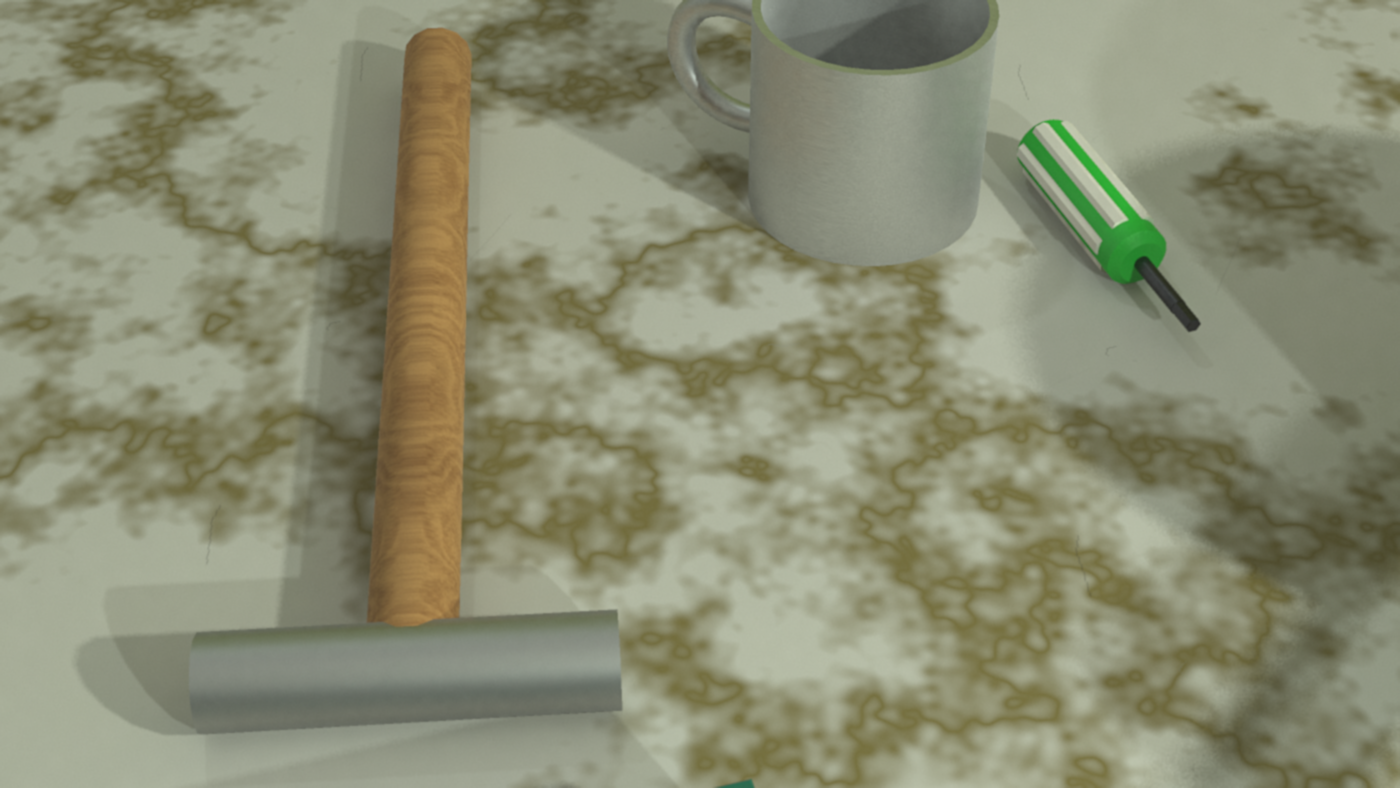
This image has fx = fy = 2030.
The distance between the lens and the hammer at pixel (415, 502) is 0.563 metres.
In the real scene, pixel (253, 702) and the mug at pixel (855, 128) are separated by 0.265 metres, point to point.
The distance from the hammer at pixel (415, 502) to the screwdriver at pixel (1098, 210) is 0.254 metres.
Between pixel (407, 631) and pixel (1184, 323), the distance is 0.270 metres.
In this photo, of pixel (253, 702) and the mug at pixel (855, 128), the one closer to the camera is pixel (253, 702).
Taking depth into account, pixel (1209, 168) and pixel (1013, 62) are 0.093 metres apart.
